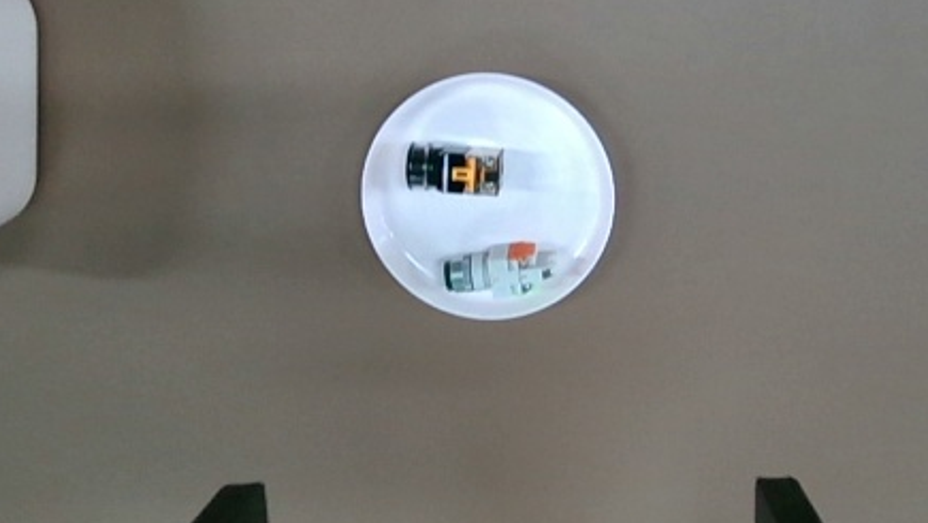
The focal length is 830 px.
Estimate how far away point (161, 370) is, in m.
0.66
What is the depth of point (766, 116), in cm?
60.0
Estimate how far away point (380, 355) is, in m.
0.65
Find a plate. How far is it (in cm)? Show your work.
Position in the image: (553, 201)
Edges: (374, 139), (599, 252)
Apparent size = sqrt((599 - 374)^2 + (252 - 139)^2) = 252 px
Real size ≈ 18.3 cm
Distance = focal length * real size / apparent size = 830 * 18.3 / 252 = 60.3 cm
